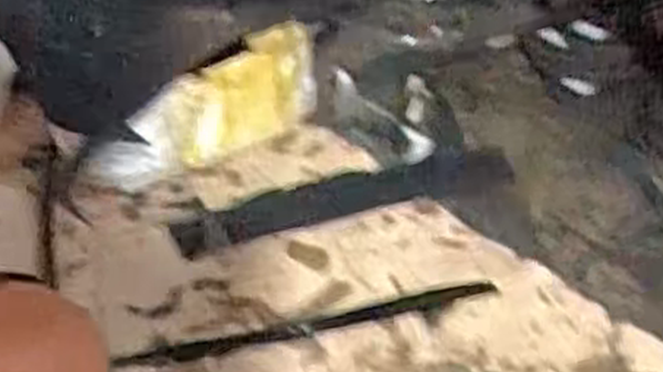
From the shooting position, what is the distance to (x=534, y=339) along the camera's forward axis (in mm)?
603

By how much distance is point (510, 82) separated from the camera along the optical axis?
2.510ft

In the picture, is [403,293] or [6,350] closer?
[6,350]

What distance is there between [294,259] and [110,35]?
22.3 centimetres

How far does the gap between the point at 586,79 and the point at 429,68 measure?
12.3cm

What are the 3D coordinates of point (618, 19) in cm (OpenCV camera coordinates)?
(21.8, -12.6, 73.1)

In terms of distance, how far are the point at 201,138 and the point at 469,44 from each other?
0.807 ft

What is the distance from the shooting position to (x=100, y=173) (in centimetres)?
65.6

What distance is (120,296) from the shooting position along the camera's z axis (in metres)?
0.633

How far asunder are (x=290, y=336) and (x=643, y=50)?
0.348 meters

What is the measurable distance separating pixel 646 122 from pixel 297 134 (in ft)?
0.857

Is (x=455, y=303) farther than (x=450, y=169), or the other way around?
(x=450, y=169)

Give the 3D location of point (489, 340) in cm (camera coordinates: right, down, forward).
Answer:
(10.0, 9.8, 60.2)

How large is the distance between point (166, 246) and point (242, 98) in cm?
11.6

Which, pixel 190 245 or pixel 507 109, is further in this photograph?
pixel 507 109

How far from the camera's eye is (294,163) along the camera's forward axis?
0.703 metres

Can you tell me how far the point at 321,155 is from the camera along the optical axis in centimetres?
70.0

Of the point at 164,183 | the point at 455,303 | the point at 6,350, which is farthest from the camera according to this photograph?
the point at 164,183

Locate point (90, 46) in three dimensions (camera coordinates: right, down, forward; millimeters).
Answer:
(-181, -105, 717)

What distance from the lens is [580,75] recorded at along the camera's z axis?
0.752 meters

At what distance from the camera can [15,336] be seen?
18.61 inches

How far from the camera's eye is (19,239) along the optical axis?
2.217 ft

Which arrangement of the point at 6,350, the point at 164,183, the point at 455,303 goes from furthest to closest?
the point at 164,183 → the point at 455,303 → the point at 6,350
